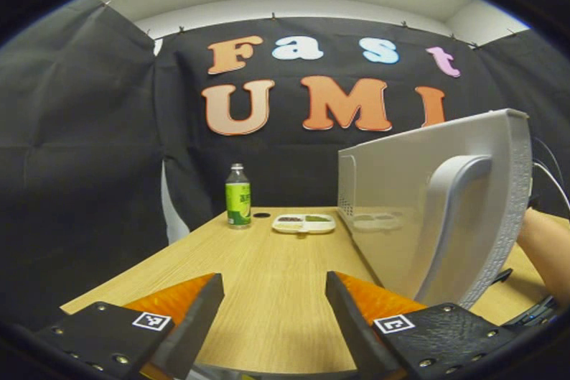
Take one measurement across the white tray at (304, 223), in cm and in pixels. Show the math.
Physical size: about 16.7 cm
Edge pixels: (272, 224), (335, 224)
Size in the image = 335 - 272 = 63 px
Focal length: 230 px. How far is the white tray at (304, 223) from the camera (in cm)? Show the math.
Depth = focal length * physical size / size in the image = 230 * 16.7 / 63 = 61.0 cm
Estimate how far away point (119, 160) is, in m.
0.77
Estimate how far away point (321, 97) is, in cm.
84.9
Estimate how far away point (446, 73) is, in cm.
68.5
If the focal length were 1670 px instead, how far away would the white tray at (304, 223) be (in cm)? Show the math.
Depth = focal length * physical size / size in the image = 1670 * 16.7 / 63 = 442.7 cm
